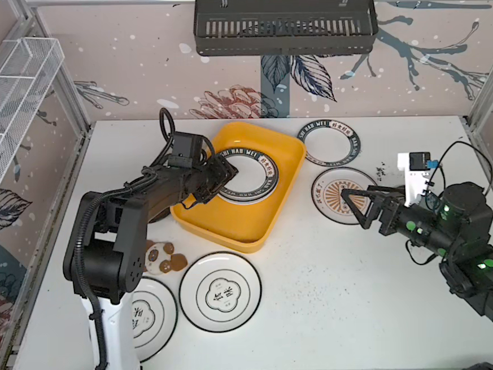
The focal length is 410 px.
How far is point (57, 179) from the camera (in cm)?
115.6
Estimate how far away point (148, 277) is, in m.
0.909
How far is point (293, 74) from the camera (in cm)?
115.7
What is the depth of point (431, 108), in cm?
123.9
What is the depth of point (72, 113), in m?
1.202
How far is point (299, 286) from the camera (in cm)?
90.8
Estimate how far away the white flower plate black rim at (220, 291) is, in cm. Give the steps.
Actual span ≈ 17.3 cm
Edges: (191, 320), (249, 262)
Span in pixels = √((249 − 191)² + (320 − 262)²) = 82 px
Depth = focal length × actual span / span in pixels = 410 × 17.3 / 82 = 86.5 cm
